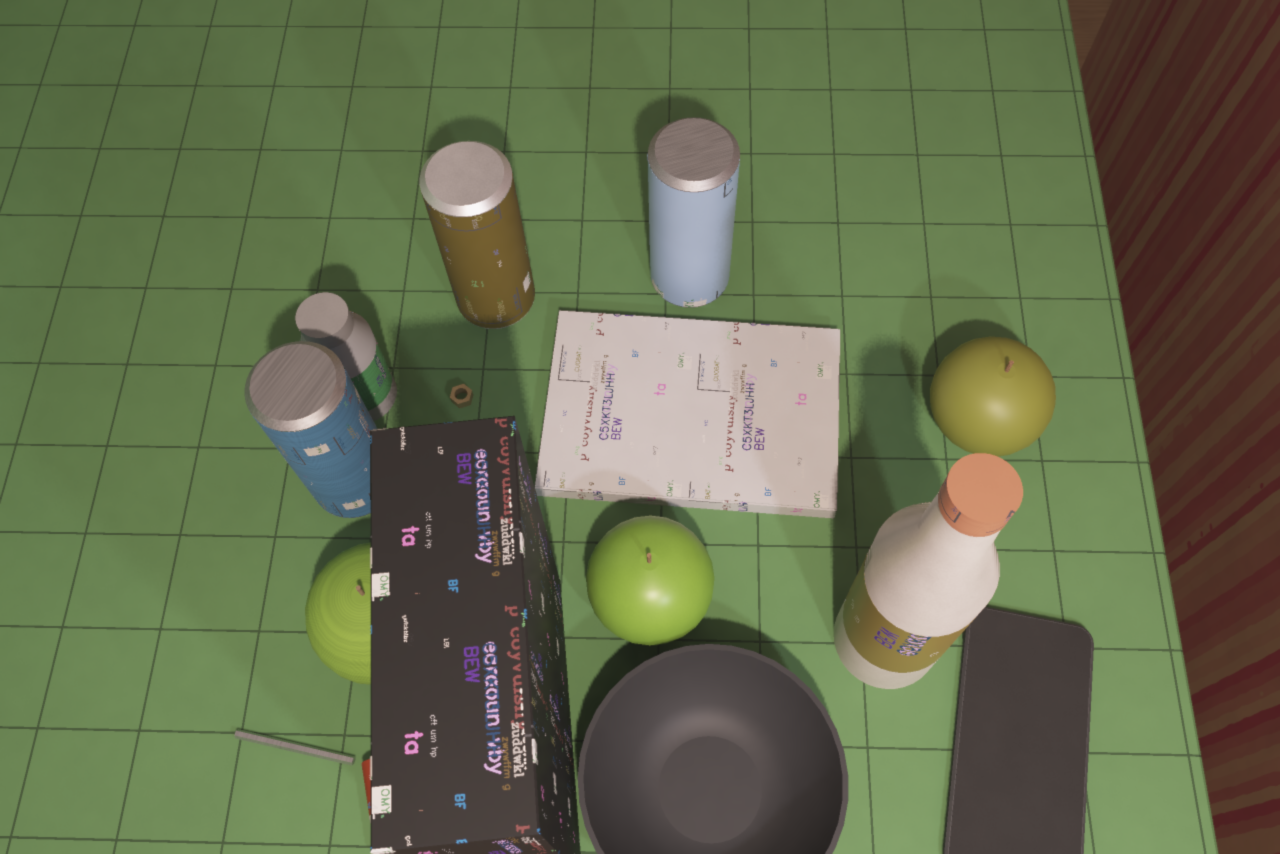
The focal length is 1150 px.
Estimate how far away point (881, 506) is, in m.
0.702
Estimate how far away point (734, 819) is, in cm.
62.3
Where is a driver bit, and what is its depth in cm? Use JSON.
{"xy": [294, 747], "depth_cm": 64.3}
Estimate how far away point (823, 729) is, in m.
0.607
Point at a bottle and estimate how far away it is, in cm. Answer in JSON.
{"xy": [351, 347], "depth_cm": 66.6}
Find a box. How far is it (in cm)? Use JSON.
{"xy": [465, 649], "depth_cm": 43.6}
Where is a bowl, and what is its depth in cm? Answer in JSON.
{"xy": [712, 760], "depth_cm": 63.6}
